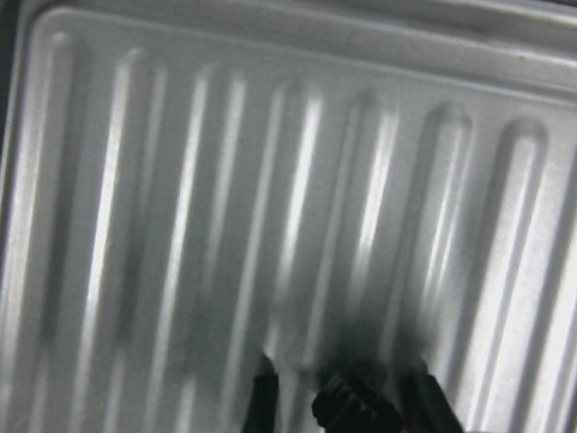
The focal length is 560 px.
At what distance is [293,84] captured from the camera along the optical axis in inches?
5.69

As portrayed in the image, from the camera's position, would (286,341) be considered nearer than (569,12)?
No

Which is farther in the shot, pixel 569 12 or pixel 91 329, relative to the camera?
pixel 91 329

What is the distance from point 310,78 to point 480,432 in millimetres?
108

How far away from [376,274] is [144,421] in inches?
3.01

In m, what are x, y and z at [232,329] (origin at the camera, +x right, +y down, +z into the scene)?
(-0.015, 0.031, 0.153)

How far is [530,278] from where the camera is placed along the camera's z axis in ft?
0.49

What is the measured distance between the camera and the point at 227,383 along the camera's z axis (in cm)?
15.5

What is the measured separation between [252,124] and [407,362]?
0.254 feet

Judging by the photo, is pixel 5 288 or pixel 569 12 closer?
pixel 569 12

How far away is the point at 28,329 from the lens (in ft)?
0.51

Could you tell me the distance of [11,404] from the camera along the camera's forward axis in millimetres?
157

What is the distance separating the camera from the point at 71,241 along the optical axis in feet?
0.50

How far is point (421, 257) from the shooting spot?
14.9cm

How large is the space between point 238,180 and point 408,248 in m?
0.05

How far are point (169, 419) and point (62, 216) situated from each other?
63 mm

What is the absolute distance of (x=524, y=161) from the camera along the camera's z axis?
0.15 metres

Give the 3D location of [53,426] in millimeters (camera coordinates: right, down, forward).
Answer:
(-66, 59, 158)

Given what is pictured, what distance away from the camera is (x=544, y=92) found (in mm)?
143

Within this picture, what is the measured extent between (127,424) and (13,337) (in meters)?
0.04

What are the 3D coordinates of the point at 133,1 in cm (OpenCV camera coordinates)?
(-3.9, -5.5, 14.3)
